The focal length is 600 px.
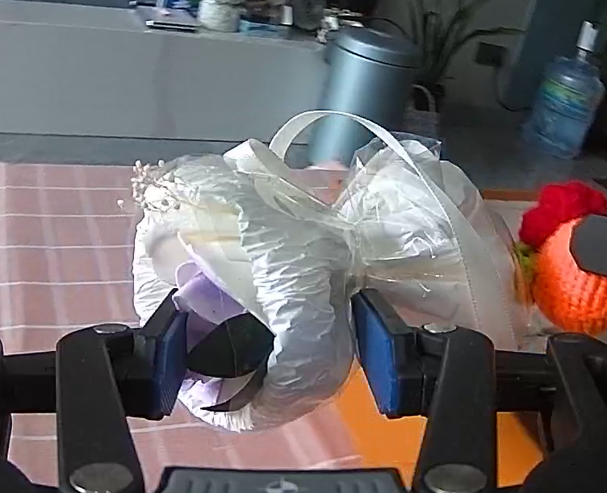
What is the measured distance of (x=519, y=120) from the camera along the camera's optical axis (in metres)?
2.50

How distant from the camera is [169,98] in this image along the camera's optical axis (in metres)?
1.55

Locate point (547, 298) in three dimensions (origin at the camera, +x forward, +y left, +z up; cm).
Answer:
(18.3, -7.9, -1.9)

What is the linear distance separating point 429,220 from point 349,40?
1476 mm

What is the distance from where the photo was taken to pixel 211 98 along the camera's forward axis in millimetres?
1610

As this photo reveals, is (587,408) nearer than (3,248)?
Yes

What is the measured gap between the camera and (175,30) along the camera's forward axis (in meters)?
1.49

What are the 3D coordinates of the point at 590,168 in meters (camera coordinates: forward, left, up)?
(2.356, -1.232, 0.301)

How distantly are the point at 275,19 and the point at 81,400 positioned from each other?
173.5 centimetres

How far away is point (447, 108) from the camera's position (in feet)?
7.58

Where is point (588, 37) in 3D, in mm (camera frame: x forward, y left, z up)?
(2204, -1208, 834)

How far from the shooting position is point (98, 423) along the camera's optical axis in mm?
74

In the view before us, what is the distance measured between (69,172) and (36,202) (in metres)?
0.06

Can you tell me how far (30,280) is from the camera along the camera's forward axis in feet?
1.31

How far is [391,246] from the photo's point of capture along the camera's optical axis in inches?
6.07

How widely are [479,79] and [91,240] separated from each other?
7.101 feet

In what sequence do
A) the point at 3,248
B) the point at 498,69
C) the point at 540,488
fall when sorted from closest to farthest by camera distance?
the point at 540,488 < the point at 3,248 < the point at 498,69

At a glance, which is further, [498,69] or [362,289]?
[498,69]

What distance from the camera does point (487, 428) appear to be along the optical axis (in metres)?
0.07

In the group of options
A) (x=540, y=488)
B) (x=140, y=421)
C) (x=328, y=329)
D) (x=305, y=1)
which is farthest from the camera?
(x=305, y=1)

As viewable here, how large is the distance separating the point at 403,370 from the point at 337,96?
1.55 m

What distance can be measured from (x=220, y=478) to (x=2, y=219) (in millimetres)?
452

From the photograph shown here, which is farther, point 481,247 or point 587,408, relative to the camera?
point 481,247
